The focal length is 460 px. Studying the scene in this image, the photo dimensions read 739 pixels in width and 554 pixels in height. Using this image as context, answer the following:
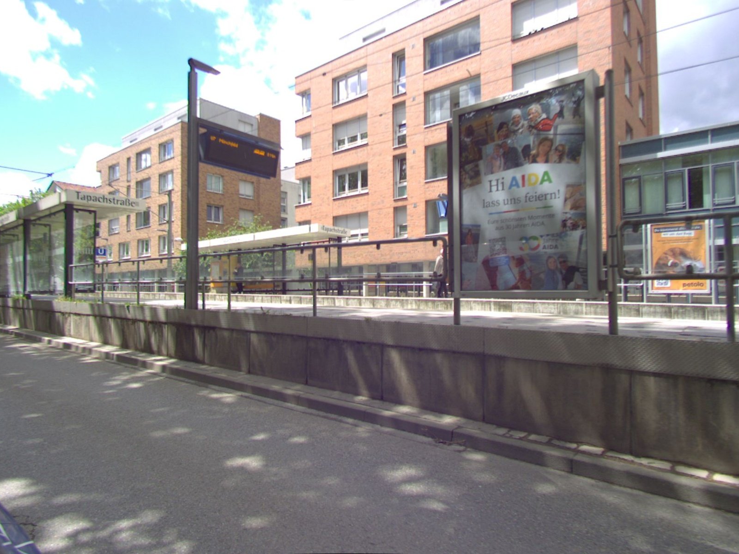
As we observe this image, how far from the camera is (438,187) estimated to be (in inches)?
917

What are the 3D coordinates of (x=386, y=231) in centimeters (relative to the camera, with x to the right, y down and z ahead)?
(93, -240, 2525)

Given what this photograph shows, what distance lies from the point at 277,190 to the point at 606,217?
149 ft

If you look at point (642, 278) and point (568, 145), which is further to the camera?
point (568, 145)

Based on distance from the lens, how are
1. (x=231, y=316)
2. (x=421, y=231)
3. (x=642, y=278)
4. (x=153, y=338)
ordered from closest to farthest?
(x=642, y=278)
(x=231, y=316)
(x=153, y=338)
(x=421, y=231)

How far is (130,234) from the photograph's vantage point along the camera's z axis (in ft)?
148

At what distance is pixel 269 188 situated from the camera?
4635cm

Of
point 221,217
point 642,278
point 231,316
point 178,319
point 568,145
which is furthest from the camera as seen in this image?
point 221,217

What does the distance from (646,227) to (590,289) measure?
61 cm

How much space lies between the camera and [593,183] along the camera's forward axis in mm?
3873

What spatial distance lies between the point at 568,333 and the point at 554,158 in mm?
1465

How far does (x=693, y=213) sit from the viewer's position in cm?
349

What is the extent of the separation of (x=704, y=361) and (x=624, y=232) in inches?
41.5

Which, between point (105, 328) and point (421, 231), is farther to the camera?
point (421, 231)

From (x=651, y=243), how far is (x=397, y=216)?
2171 cm

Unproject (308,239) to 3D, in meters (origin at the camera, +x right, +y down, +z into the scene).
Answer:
(-2.64, -1.58, 19.84)

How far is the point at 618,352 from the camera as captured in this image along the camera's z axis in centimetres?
363

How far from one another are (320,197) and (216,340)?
2227cm

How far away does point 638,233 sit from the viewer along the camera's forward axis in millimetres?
3699

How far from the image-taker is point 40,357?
9029 millimetres

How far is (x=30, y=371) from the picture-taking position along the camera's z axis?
7615 millimetres

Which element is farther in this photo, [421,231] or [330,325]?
[421,231]

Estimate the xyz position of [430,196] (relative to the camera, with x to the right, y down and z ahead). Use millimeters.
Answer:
(3074, -3970, 23560)
